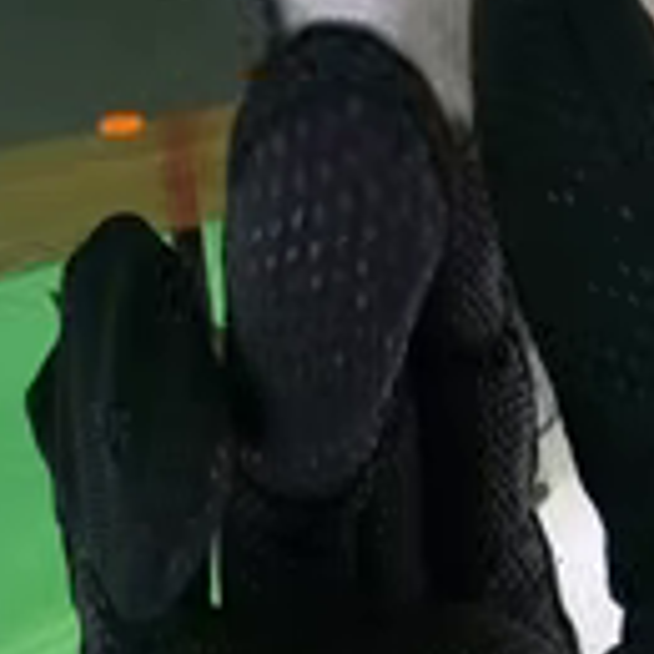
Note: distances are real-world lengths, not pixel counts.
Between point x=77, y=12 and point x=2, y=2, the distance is 2.2 centimetres.
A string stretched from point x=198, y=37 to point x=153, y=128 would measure 5.2 centimetres.
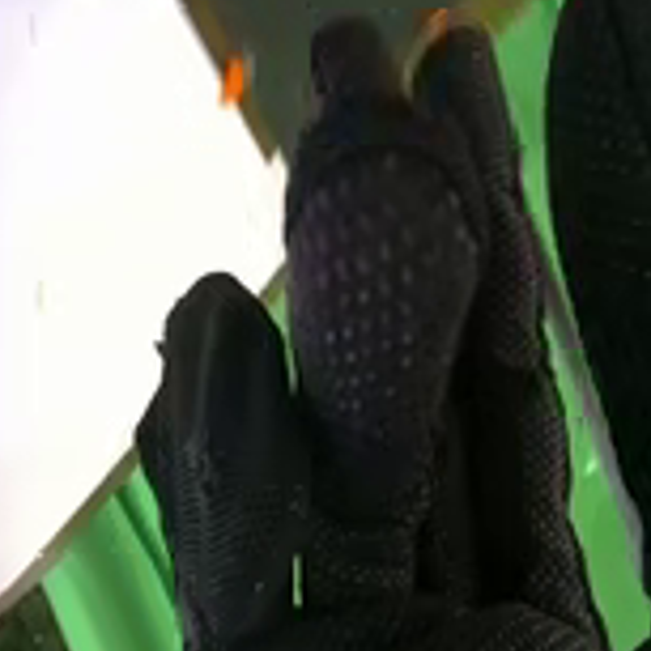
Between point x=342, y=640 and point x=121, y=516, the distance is 147.3 centimetres.
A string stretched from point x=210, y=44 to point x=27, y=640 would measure 297.7 centimetres.
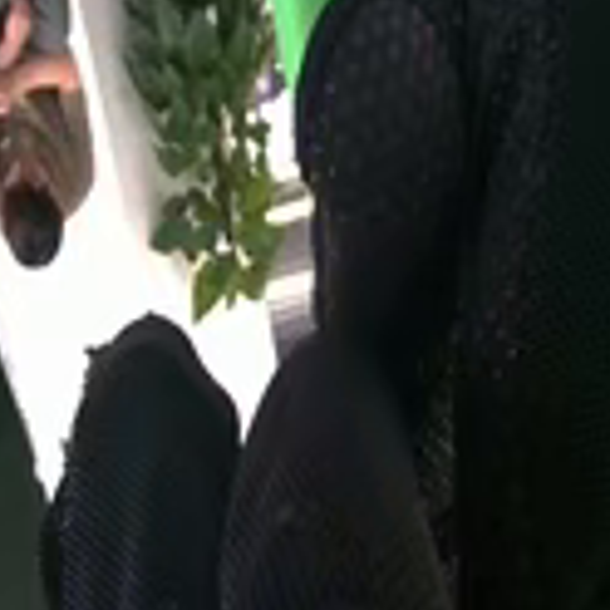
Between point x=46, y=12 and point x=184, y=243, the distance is 111.1 centimetres.
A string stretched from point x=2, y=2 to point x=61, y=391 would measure 153.0 centimetres.
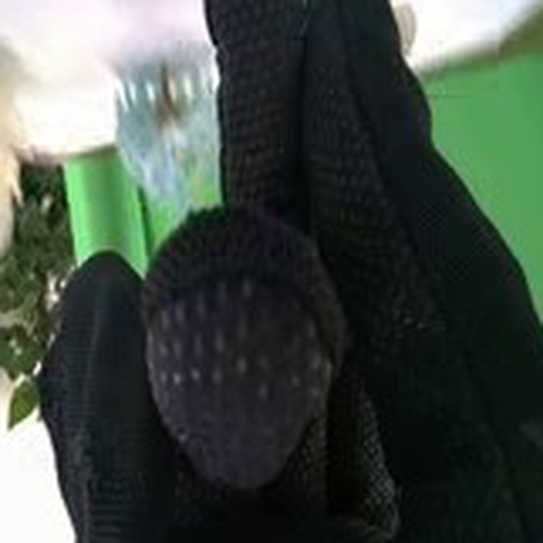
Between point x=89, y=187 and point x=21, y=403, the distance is 183.6 centimetres.
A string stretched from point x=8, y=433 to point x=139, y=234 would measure 191.6 centimetres.
